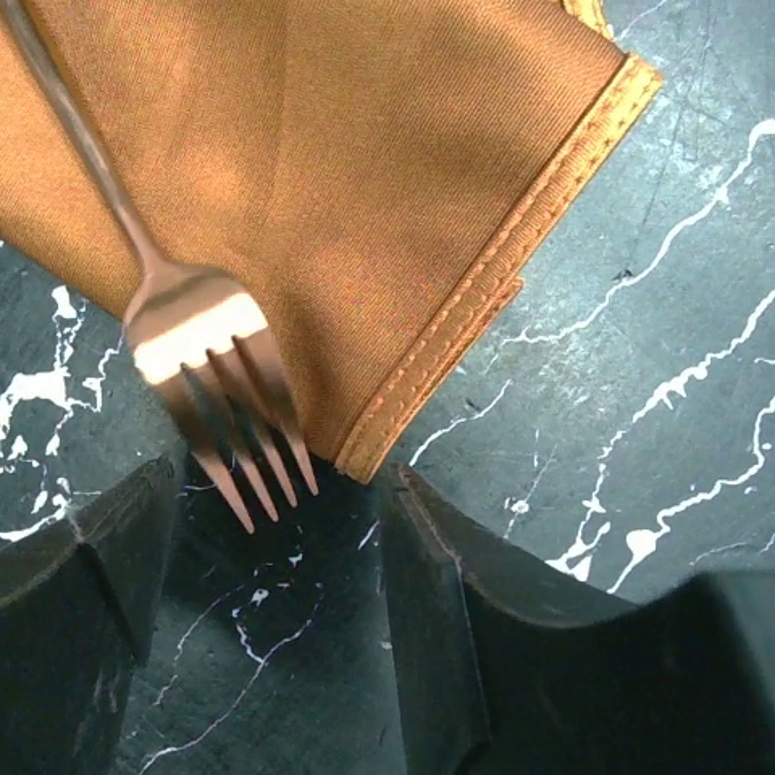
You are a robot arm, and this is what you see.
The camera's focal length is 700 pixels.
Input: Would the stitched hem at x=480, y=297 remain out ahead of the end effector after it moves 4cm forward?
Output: no
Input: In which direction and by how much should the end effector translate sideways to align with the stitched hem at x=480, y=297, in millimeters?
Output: 41mm right
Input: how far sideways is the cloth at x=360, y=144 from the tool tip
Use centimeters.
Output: 2cm right
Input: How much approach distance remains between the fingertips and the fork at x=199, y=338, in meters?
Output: about 0.02m
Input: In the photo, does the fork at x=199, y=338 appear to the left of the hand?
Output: yes
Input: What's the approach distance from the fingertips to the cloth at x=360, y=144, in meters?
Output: about 0.04m
